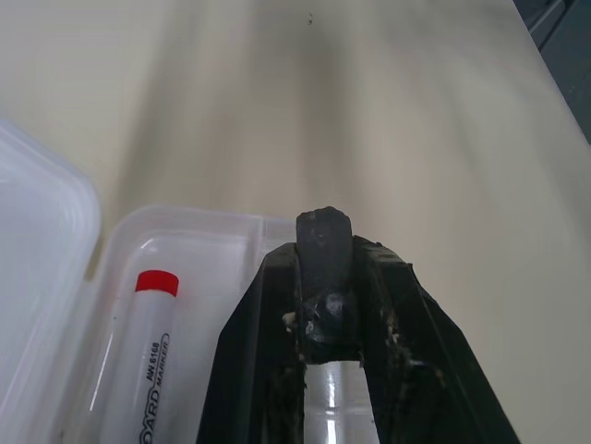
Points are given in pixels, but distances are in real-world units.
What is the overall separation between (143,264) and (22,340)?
46 mm

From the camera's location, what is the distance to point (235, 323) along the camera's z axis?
0.067 metres

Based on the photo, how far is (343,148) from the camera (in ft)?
0.677

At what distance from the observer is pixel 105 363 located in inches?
5.02

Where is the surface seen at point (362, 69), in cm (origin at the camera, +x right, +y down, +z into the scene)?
(4.5, -10.4, 24.4)

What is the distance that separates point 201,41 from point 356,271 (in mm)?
207

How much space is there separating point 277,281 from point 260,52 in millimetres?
202

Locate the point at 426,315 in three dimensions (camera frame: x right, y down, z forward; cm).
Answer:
(2.4, 1.7, 6.6)

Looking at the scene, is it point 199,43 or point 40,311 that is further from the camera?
point 199,43

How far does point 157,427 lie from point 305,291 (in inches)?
3.27

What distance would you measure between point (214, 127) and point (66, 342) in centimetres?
12.3

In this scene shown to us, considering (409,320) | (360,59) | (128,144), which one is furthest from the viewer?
(360,59)

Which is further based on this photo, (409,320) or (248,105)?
(248,105)

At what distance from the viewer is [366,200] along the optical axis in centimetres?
19.2

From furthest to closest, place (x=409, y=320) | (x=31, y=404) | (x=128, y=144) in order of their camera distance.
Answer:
(x=128, y=144) → (x=31, y=404) → (x=409, y=320)

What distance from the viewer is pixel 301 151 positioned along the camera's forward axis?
199 millimetres

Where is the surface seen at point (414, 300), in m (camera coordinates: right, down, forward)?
(0.022, 0.014, 0.068)

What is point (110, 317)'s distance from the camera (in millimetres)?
135

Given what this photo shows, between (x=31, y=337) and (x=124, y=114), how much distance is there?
118 millimetres

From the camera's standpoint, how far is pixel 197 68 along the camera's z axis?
0.216m

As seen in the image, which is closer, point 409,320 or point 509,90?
point 409,320

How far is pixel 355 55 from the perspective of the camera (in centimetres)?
24.9

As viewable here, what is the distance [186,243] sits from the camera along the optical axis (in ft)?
0.511
